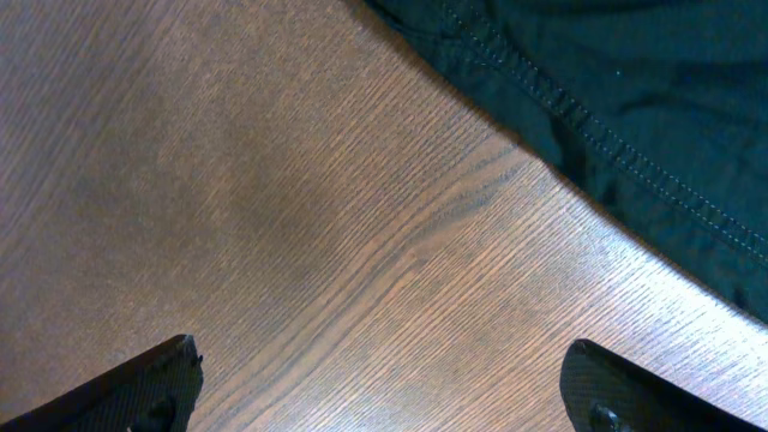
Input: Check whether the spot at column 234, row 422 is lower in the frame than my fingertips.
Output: Yes.
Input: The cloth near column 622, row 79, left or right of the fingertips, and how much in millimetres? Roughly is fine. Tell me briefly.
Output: Just about 107 millimeters right.
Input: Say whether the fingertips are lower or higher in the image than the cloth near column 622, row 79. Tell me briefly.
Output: In the image, the fingertips appear lower than the cloth near column 622, row 79.
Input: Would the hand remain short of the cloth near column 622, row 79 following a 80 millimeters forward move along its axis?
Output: yes
